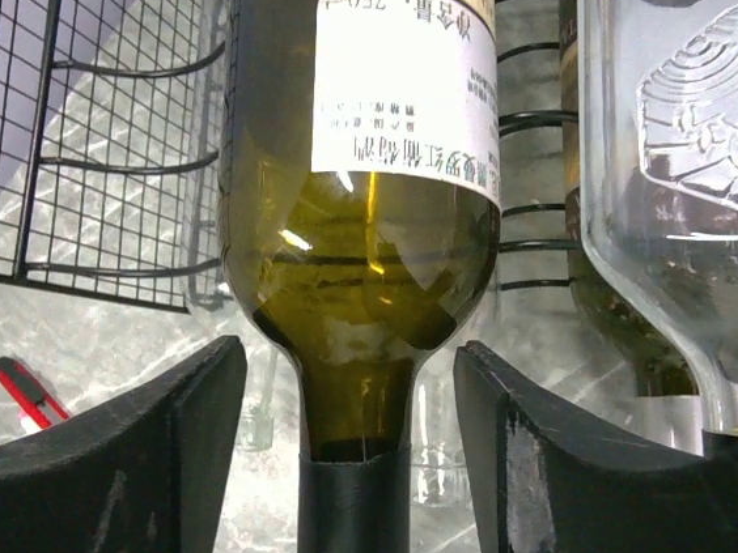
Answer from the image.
estimated depth of pixel [107, 205] - 14.2 inches
pixel [573, 388] or pixel [648, 181] in front - pixel [648, 181]
sensor-to-pixel [650, 186] distance - 4.5 inches
estimated depth of pixel [335, 228] - 4.8 inches
spatial distance pixel [650, 186] to pixel [107, 205] - 13.2 inches
